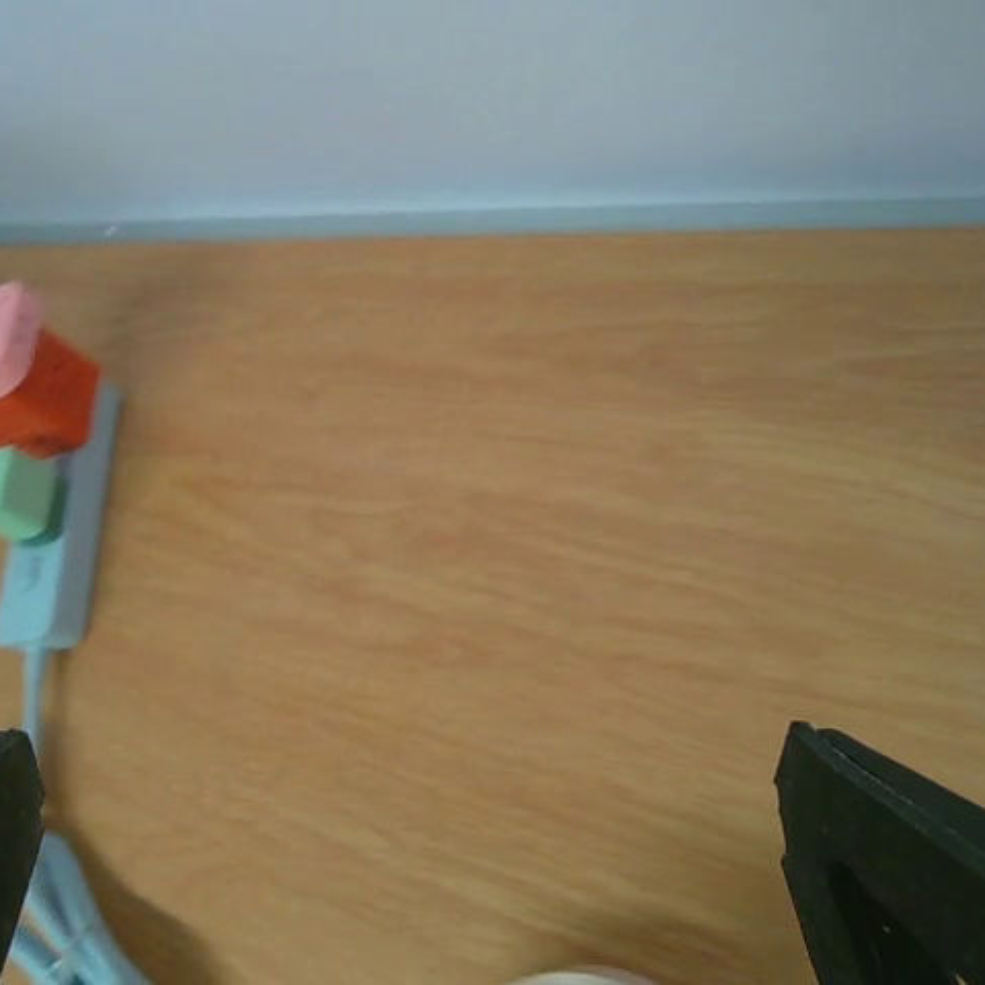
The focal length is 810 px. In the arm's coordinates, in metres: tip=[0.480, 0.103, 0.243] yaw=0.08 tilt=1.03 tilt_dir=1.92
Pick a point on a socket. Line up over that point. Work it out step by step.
Socket: pixel (44, 606)
Going straight down, the gripper lands at: (677, 889)
Offset right in the image ~ -0.304 m
Offset up in the image ~ 0.141 m
Image right, in the arm's axes = (cos(yaw), sin(yaw)) = (cos(0.08), sin(0.08)) = (0.997, 0.080)
Image up, in the arm's axes = (-sin(yaw), cos(yaw)) = (-0.080, 0.997)
Move = offset right * image right + offset up * image up = -0.304 * (0.997, 0.080) + 0.141 * (-0.080, 0.997) = (-0.314, 0.116) m
Target = tip + move = (0.480, 0.103) + (-0.314, 0.116) = (0.166, 0.219) m
Distance to move = sqrt((-0.314)**2 + 0.116**2) = 0.335 m
Lined up before the move (within 0.02 m)? 0.335 >= 0.02, so no
